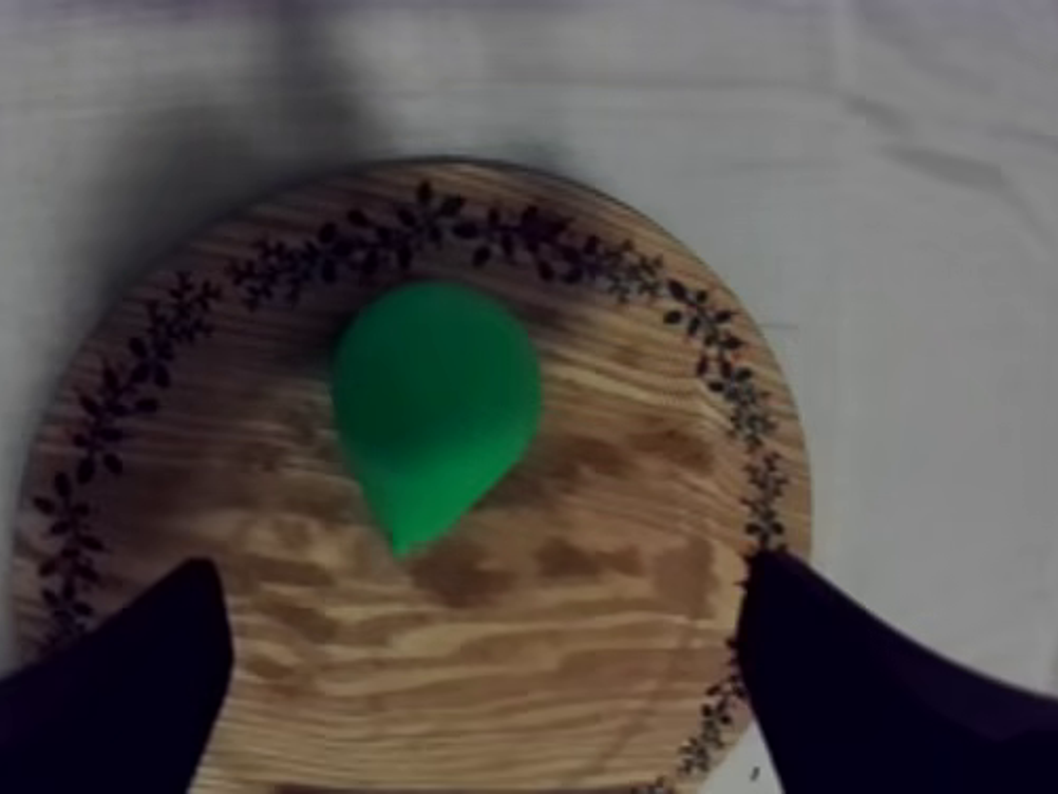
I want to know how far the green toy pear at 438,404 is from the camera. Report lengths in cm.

21.8 cm

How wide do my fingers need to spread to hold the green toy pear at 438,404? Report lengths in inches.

2.4 in

